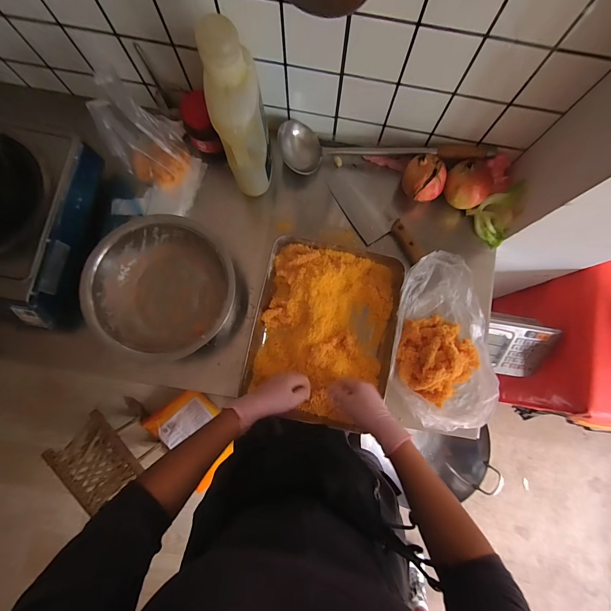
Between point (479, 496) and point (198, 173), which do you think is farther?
point (479, 496)

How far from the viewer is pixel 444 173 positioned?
0.636 meters

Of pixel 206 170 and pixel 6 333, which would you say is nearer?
pixel 206 170

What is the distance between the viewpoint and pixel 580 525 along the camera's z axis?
136.3 cm

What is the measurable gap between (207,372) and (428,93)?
67.1 centimetres

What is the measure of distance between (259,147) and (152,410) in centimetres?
129.5

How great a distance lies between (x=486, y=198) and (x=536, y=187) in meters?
0.087

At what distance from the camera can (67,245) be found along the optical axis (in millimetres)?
644

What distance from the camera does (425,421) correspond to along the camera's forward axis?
57.8 centimetres

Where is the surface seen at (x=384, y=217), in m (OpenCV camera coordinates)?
(0.178, -0.195, 0.704)

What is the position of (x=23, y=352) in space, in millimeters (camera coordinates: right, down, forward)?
(-1347, 230, 1553)

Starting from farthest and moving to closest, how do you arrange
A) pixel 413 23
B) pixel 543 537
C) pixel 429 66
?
pixel 543 537 → pixel 429 66 → pixel 413 23

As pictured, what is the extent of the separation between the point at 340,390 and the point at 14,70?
3.283 feet

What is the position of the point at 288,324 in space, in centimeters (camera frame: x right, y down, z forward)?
(-3.4, 4.0, 65.7)

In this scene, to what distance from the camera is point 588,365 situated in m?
0.703

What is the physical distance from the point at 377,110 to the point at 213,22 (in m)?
0.333

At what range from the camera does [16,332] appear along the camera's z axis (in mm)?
1477

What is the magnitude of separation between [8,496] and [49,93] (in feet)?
6.454

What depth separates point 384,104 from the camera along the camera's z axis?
2.013 ft

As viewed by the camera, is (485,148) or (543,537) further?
(543,537)

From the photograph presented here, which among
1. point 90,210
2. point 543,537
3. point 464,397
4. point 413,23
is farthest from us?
point 543,537

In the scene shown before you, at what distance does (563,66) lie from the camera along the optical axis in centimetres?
51.7

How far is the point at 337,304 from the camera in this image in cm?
66.0
